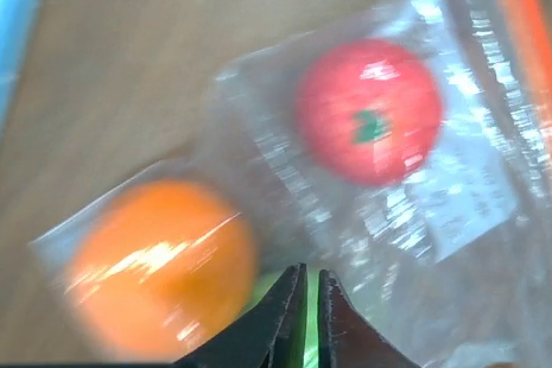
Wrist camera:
Query: Tell me whether the orange fruit seen at [162, 274] is left or right of the end effector.
Result: Left, as far as I can tell.
Query: Moving forward 30mm along where it's aimed, does the hand stay short of the orange fruit seen at [162, 274]?
Result: no
